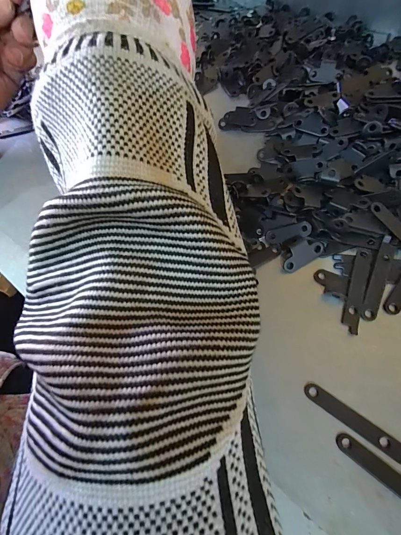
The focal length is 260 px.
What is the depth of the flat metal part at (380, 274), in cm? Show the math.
Edges: (387, 237), (362, 319)
Actual size ≈ 5.2 cm
Size in pixels = sqrt((387 - 362)^2 + (319 - 237)^2) = 86 px
Depth = focal length * actual size / size in pixels = 260 * 5.2 / 86 = 15.7 cm
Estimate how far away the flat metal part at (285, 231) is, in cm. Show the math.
Edges: (264, 239), (311, 227)
Actual size ≈ 3.3 cm
Size in pixels = sqrt((311 - 264)^2 + (239 - 227)^2) = 49 px
Depth = focal length * actual size / size in pixels = 260 * 3.3 / 49 = 17.5 cm
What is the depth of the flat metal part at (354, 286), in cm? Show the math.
Edges: (366, 249), (349, 332)
Actual size ≈ 5.1 cm
Size in pixels = sqrt((366 - 349)^2 + (332 - 249)^2) = 85 px
Depth = focal length * actual size / size in pixels = 260 * 5.1 / 85 = 15.6 cm
